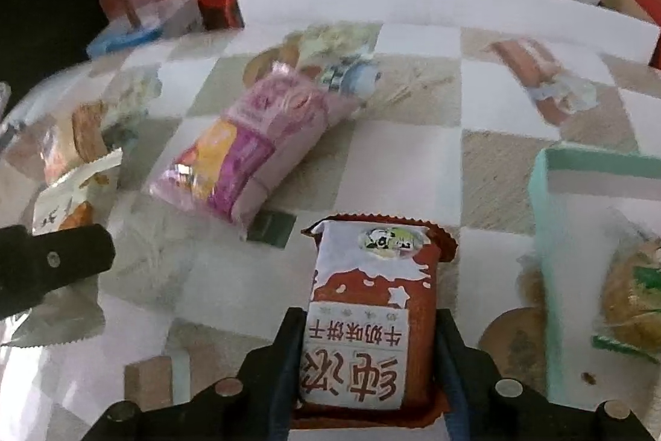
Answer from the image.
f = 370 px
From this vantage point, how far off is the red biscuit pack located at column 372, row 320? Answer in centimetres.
10.1 cm
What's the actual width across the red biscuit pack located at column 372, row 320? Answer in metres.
0.037 m
